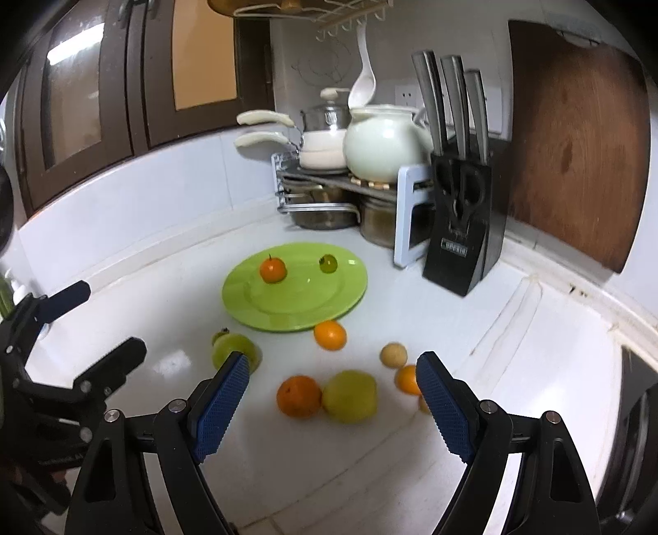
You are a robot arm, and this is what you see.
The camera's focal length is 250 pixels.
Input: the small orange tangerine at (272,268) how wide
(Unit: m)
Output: 0.042m
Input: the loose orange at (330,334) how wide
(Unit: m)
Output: 0.037m
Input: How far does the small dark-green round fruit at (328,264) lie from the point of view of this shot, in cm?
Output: 39.8cm
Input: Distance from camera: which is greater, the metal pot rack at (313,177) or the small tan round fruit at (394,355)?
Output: the metal pot rack
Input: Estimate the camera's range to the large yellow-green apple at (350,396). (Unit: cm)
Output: 19.3cm
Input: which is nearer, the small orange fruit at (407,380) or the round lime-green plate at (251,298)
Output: the small orange fruit
